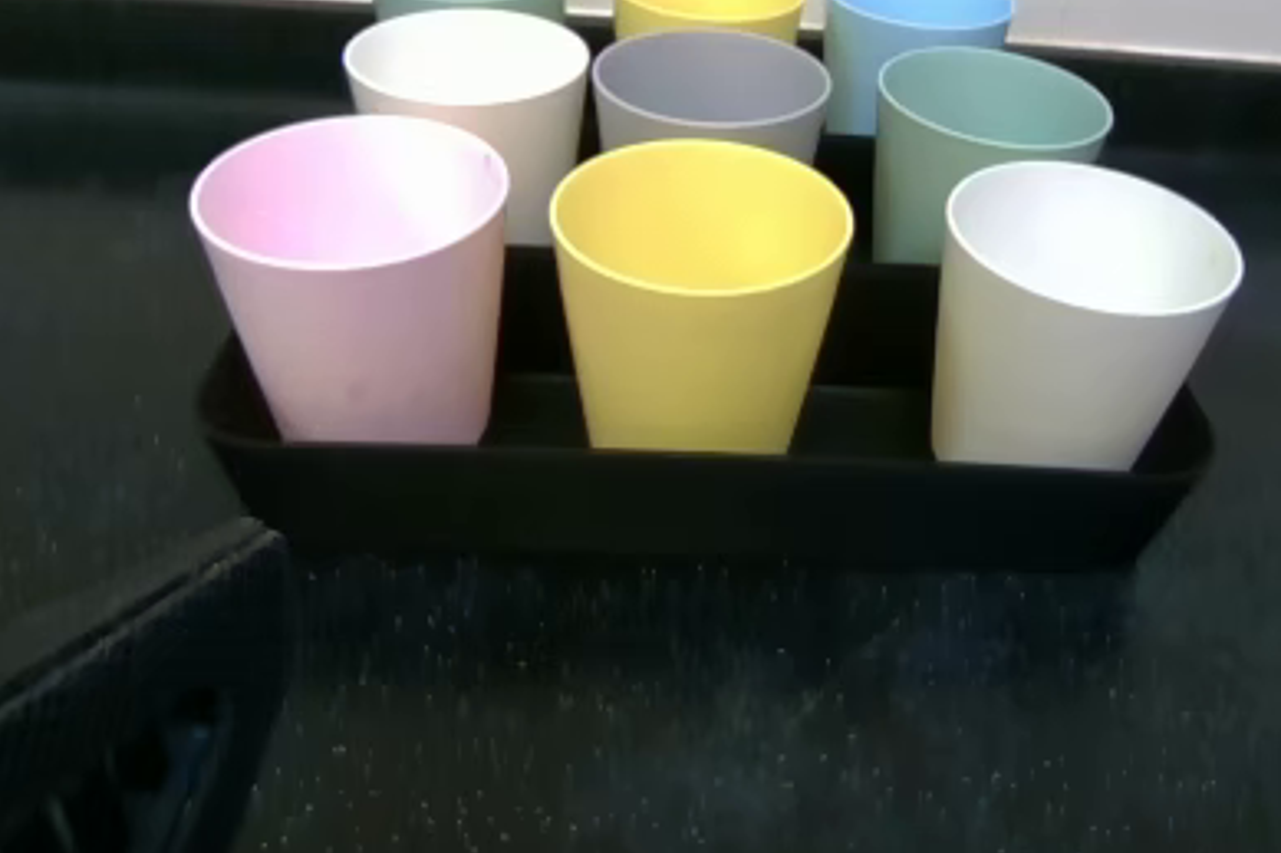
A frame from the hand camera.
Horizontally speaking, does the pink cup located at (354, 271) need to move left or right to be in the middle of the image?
right

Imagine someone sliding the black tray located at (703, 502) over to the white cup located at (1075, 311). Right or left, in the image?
right

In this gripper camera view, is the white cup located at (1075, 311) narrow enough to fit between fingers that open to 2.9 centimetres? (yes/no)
No

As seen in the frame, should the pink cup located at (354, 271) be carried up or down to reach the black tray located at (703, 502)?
down

